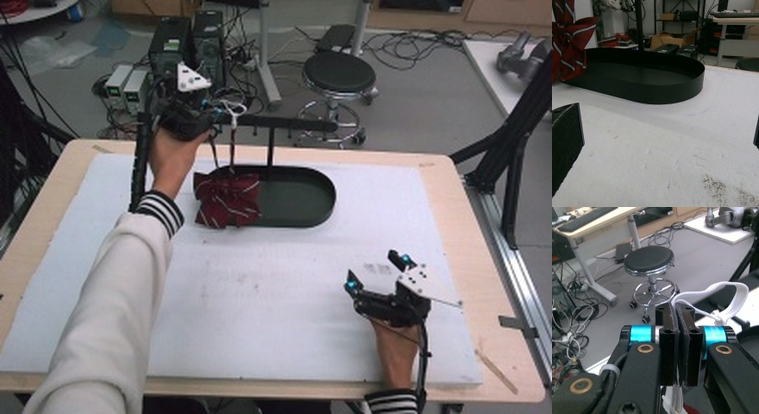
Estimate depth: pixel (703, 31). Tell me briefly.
266.2 cm from the camera.
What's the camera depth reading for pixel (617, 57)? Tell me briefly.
Somewhere near 43.3 cm.
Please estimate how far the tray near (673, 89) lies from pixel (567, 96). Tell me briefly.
About 16.2 cm, straight-line.
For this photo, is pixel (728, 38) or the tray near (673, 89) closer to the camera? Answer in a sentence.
The tray near (673, 89) is nearer the lens.
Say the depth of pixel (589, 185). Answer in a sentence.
Its depth is about 14.7 cm.
